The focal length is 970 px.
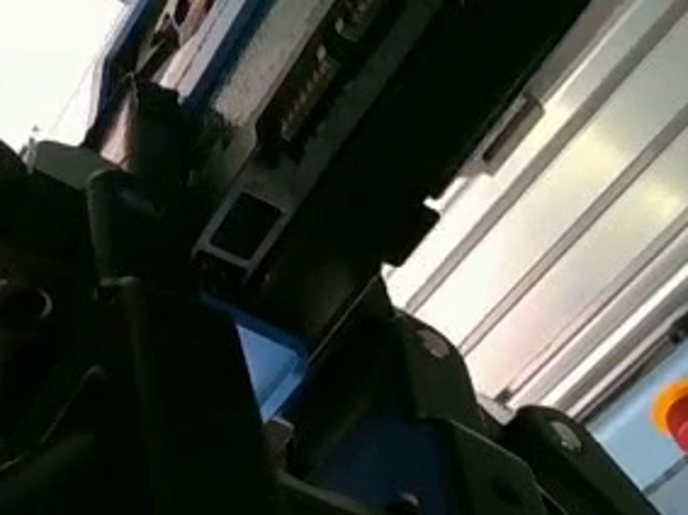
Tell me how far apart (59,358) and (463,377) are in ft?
0.17

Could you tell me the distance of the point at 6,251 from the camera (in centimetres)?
10.2

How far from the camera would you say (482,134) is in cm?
11.2

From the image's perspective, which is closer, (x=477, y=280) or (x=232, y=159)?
(x=232, y=159)

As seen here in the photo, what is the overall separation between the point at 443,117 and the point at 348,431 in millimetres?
41

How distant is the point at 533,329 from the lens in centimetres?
51.1

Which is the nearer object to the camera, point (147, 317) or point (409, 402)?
point (147, 317)

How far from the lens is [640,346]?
0.53 m

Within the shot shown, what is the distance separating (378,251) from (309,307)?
0.037ft

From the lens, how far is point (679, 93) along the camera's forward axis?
1.472ft

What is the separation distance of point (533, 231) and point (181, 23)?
33.4 cm

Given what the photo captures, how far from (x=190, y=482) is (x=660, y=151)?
1.385ft

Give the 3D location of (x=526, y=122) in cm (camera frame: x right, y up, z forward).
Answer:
(7.3, 5.6, 41.5)

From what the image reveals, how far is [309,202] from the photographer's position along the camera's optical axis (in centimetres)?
11.4

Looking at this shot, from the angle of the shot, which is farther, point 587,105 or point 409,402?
point 587,105

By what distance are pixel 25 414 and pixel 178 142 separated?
0.05m

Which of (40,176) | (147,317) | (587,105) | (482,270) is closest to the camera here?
(147,317)

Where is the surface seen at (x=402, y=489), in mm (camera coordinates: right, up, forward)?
(6, -25, 106)

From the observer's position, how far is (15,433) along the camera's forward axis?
0.330 ft

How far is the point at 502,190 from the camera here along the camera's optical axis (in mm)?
464

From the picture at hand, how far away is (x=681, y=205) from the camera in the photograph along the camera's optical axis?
1.580 ft

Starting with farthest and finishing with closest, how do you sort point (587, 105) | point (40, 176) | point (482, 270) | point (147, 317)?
1. point (482, 270)
2. point (587, 105)
3. point (40, 176)
4. point (147, 317)

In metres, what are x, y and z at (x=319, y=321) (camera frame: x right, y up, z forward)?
(-0.003, -0.008, 0.123)
